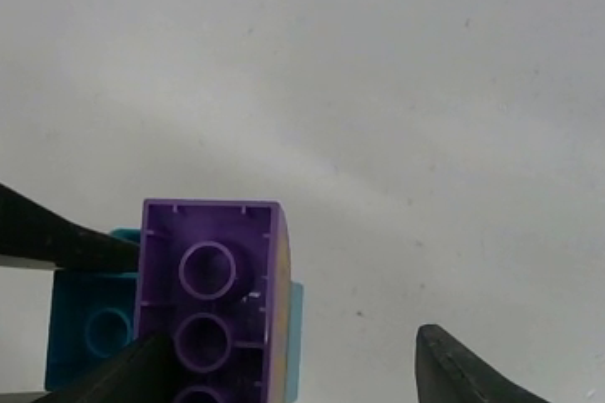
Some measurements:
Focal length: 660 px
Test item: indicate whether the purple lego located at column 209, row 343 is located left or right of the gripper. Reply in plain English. Left, I think.
